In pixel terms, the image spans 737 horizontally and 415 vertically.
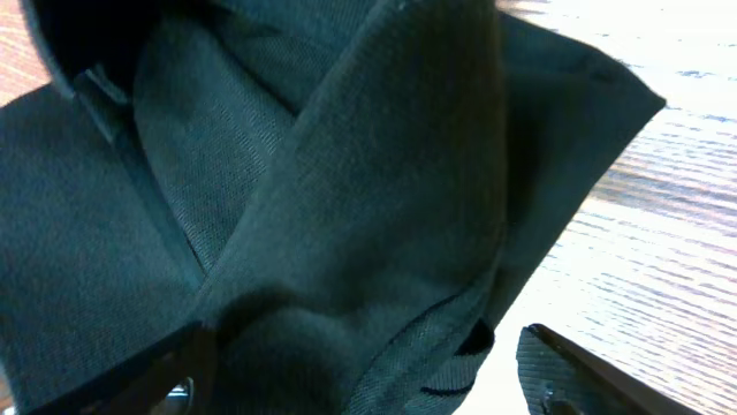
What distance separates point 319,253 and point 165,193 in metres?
0.06

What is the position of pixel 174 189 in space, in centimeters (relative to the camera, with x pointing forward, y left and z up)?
(11.9, 6.1, 0.5)

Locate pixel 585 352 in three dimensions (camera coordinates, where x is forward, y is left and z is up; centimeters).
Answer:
(7.4, -4.4, -2.9)

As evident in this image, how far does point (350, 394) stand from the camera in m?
0.11

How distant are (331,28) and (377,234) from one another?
0.08m

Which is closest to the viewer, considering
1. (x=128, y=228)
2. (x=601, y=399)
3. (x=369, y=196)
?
(x=601, y=399)

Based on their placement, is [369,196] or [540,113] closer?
[369,196]

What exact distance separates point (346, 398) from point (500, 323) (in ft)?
0.27

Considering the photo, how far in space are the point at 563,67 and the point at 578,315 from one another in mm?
92

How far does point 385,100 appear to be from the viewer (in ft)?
0.25

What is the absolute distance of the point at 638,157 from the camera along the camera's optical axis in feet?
0.40

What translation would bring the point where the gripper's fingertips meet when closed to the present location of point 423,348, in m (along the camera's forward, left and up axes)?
(0.005, -0.016, -0.003)

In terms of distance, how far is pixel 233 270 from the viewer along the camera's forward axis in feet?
0.32

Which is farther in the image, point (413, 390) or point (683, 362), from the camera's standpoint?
point (683, 362)

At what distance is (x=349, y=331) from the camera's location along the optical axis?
0.10 m

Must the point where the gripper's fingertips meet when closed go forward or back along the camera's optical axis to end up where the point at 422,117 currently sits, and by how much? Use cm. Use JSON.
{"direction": "back", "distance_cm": 1.7}

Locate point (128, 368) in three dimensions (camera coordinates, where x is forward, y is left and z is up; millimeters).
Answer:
(67, 43, -29)

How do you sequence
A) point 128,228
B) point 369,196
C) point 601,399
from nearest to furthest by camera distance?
point 601,399, point 369,196, point 128,228

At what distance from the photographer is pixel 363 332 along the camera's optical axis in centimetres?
10.3

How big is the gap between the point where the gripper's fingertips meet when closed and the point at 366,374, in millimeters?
16

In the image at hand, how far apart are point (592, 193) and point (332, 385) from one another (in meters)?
0.11

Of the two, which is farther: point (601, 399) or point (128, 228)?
point (128, 228)

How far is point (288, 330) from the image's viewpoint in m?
0.10

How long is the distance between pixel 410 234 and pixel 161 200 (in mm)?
83

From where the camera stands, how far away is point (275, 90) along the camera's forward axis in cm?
12.8

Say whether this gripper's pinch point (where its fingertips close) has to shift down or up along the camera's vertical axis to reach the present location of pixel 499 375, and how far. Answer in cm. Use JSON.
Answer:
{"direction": "down", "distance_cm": 4.0}

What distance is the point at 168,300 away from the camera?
11.3 cm
